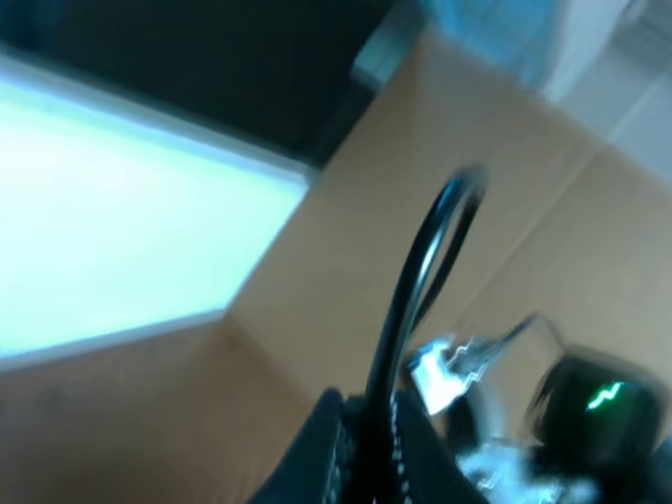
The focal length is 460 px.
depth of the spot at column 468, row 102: 84.3 centimeters
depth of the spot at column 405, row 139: 89.7 centimeters
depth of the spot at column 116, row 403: 71.6 centimeters
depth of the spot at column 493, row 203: 82.6 centimeters
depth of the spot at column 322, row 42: 82.8 centimeters
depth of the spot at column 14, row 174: 48.4 centimeters
